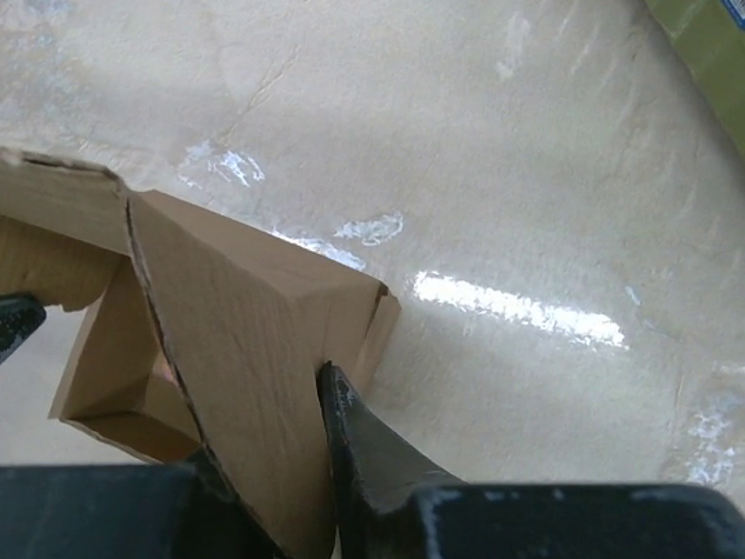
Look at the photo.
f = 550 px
> Quick one: lateral offset from the jaws to the box located at (697,6) in centimetres? Number only. Use signs: + is right.
13
> I need the approach-axis distance from the fingertips to the box located at (697,6). Report lengths in centimetres. Number only.
12
